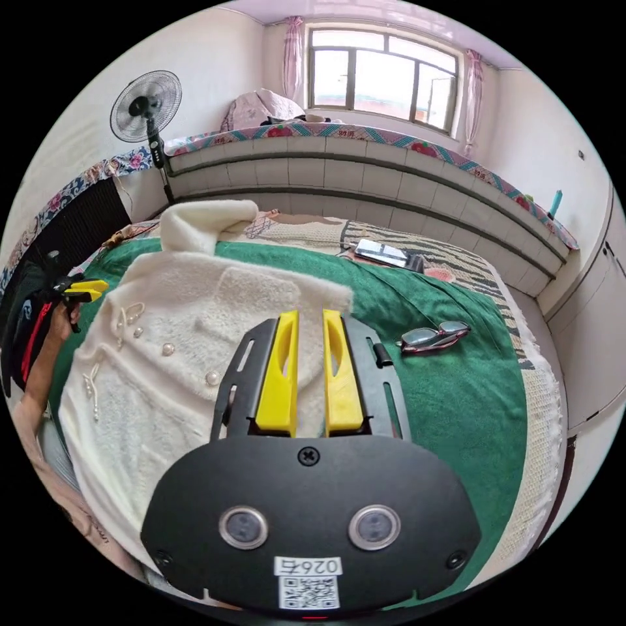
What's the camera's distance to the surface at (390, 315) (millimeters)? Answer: 307 mm.
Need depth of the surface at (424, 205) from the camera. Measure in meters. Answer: It's 0.858 m away.
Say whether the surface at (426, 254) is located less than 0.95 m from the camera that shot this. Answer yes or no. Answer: yes
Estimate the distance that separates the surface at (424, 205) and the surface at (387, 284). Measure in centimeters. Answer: approx 95.3 cm
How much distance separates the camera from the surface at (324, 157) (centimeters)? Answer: Looks like 79.0 cm.
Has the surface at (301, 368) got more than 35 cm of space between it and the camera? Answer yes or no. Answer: no
